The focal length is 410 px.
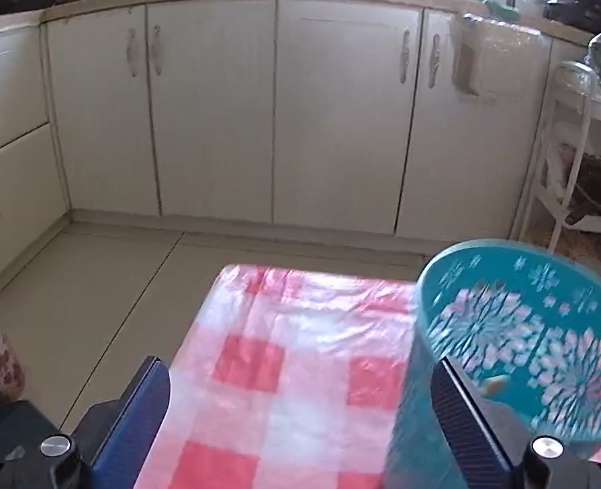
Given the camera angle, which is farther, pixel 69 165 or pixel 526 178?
pixel 69 165

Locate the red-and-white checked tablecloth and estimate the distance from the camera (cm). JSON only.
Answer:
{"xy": [274, 422], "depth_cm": 28.8}

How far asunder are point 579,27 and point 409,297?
136.3cm

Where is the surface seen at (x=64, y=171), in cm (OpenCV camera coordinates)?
(-82.2, -25.7, 125.7)

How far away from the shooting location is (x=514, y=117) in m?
0.993

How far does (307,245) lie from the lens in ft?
4.323

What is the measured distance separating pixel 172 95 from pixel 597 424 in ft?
3.894

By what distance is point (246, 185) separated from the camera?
3.999 feet

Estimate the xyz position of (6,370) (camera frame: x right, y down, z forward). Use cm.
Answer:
(-63.0, 26.5, 69.0)

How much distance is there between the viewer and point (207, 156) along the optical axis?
1.182 meters

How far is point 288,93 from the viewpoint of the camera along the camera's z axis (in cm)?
106.0

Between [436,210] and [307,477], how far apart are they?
3.430 feet

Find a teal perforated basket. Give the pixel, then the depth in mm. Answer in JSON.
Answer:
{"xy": [536, 355], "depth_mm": 221}

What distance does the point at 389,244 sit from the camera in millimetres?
1268

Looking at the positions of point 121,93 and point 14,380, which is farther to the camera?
point 121,93

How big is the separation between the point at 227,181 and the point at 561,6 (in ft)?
4.414

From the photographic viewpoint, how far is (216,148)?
3.830 feet

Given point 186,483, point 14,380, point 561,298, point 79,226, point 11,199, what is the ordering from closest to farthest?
point 561,298, point 186,483, point 14,380, point 11,199, point 79,226

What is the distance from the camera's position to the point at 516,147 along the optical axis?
1035mm
